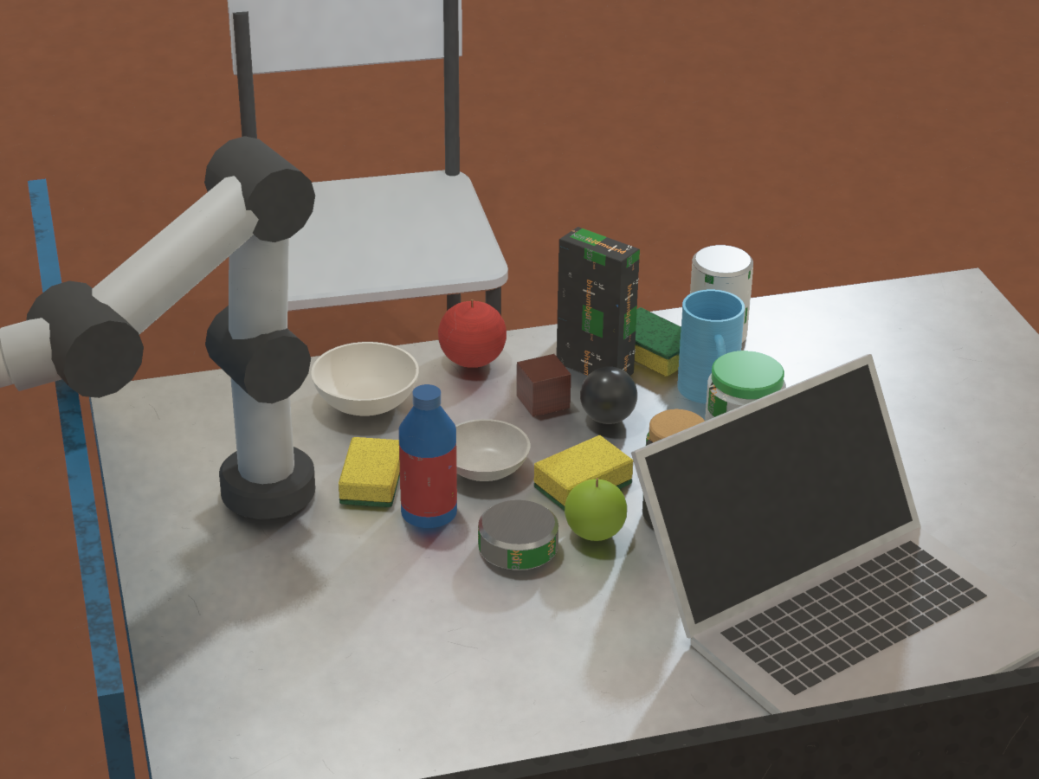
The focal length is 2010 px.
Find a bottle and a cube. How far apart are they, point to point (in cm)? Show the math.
Bottle: at (428, 461), depth ≈ 211.8 cm
Cube: at (543, 384), depth ≈ 232.6 cm
Difference across the image ≈ 14.8 cm
Depth difference = 232.6 - 211.8 = 20.8 cm
Total distance = √(difference across the image² + depth difference²) = √(14.8² + 20.8²) = 25.5 cm
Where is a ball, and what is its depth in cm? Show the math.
Pixel: (609, 395)
Edges: (580, 395), (637, 395)
Size in the image = 637 - 580 = 57 px
Actual size ≈ 6.5 cm
Distance from the camera = focal length × actual size / size in the image = 2010 × 6.5 / 57 = 229.2 cm
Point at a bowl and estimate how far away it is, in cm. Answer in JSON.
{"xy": [489, 449], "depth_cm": 228.1}
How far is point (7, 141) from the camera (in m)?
4.947
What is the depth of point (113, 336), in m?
1.827
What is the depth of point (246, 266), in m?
2.030
